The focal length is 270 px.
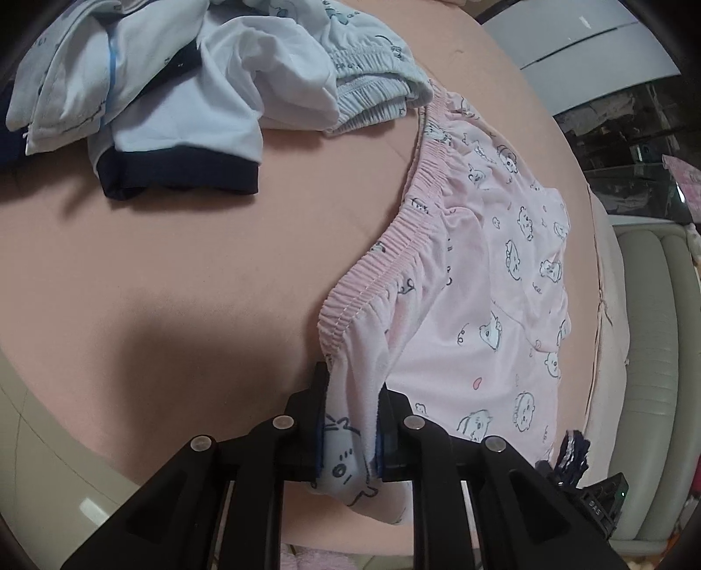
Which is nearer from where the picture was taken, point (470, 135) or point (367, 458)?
point (367, 458)

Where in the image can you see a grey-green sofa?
[648, 329]

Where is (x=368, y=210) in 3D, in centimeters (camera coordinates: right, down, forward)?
(1.1, -5.0, 14.3)

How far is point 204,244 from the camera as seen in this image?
0.098 meters

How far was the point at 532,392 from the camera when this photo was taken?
8.14 inches

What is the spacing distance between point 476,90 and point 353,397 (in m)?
0.437

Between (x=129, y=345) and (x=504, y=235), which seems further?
(x=504, y=235)

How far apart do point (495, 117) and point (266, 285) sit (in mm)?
410

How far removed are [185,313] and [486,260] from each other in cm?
17.4

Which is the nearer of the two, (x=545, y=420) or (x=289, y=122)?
(x=289, y=122)

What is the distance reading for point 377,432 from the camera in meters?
0.078

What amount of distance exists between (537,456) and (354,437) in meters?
0.280

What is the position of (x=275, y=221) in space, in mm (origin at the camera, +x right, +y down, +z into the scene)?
(-33, -36, 116)

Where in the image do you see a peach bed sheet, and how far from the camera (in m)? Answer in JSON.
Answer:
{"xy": [175, 263], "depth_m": 0.091}

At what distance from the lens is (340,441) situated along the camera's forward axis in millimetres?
79

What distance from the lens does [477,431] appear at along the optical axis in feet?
0.519

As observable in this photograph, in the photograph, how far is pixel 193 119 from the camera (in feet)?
0.242

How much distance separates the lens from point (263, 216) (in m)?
0.113

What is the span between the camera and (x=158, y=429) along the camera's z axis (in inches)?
3.15
